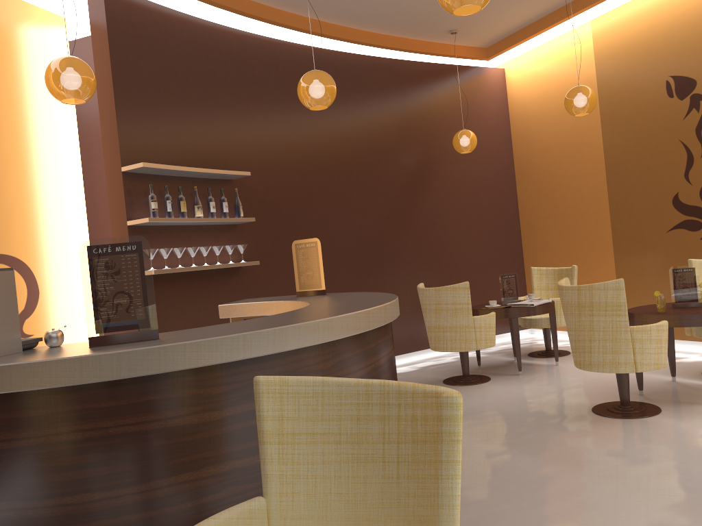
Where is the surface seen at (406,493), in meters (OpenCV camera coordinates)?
(0.15, 0.62, 1.62)

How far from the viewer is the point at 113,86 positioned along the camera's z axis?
16.4 ft

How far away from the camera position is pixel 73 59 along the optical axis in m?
3.73

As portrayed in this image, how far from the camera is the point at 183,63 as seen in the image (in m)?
5.66

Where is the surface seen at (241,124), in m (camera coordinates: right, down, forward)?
(-1.11, -1.41, 6.17)

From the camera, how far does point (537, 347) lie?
760 cm

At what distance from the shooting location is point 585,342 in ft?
14.4

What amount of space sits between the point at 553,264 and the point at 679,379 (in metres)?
2.97

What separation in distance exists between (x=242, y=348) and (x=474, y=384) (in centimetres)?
403

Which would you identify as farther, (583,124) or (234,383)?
(583,124)

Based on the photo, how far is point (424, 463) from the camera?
1.55 meters

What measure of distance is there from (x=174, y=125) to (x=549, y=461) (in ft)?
13.6

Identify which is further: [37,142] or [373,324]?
[37,142]

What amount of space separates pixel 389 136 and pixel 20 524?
6.20 metres

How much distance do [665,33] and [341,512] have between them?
258 inches

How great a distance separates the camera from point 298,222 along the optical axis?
6.64m

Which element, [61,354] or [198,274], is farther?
[198,274]

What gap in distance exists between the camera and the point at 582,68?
741cm

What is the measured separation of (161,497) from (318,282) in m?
2.32

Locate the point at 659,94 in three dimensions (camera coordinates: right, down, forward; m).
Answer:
(3.32, -1.81, 6.54)

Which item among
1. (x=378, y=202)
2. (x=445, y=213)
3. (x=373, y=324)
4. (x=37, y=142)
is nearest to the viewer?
(x=373, y=324)

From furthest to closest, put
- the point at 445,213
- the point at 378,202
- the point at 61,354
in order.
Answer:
the point at 445,213
the point at 378,202
the point at 61,354

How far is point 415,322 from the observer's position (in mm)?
7643
